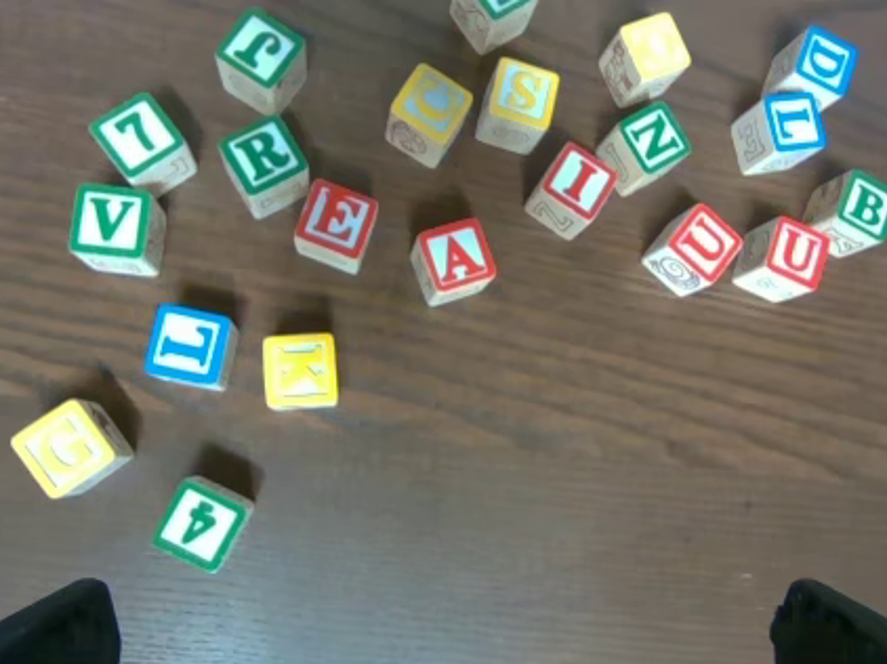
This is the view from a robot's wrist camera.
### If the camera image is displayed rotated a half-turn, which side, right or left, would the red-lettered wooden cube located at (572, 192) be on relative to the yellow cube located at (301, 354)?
left

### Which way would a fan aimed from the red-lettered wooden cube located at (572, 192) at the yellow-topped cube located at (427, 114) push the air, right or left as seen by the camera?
left

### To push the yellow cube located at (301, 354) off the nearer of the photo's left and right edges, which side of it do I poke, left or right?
right

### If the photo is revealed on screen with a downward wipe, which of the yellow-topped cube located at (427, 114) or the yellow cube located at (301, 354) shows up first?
the yellow-topped cube

